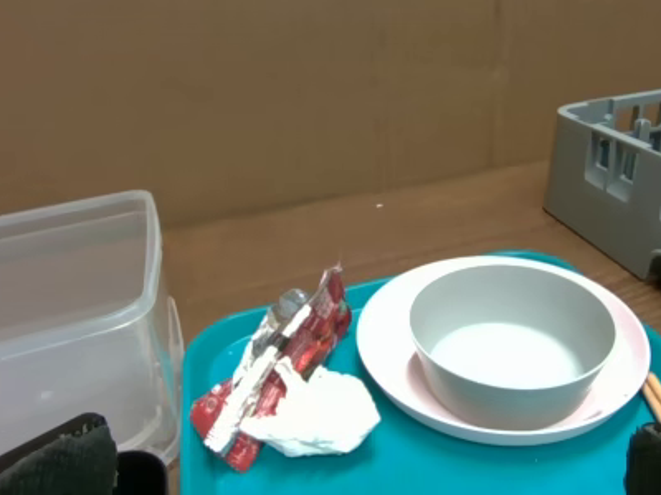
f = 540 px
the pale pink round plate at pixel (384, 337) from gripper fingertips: 27cm
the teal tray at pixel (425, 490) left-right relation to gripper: right
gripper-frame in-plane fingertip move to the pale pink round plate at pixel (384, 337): 1cm to the right, 14cm down
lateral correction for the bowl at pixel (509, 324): right
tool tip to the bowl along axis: 25cm
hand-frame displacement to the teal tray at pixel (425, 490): 3cm to the right, 16cm down, 13cm forward
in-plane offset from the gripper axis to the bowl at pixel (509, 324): 10cm to the right, 14cm down
